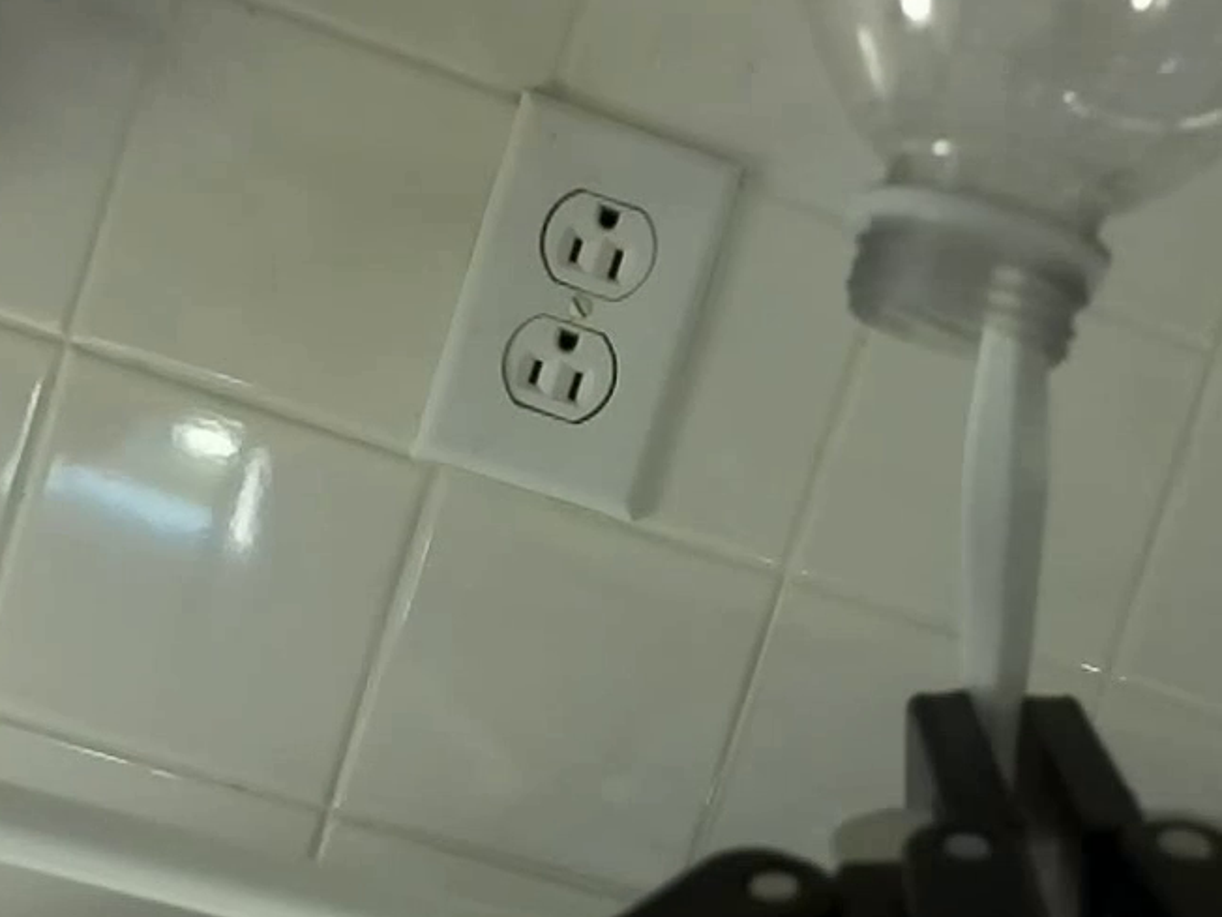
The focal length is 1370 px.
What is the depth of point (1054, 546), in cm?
43.9
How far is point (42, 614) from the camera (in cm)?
40.5
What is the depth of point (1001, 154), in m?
0.152
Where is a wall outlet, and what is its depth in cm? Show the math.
Position in the image: (606, 210)
Edges: (527, 488), (635, 129)
Size in the image = √((635 − 527)² + (488 − 129)²) = 375 px
True size ≈ 11.2 cm
Distance from the camera = focal length × true size / size in the image = 1370 × 11.2 / 375 = 40.9 cm
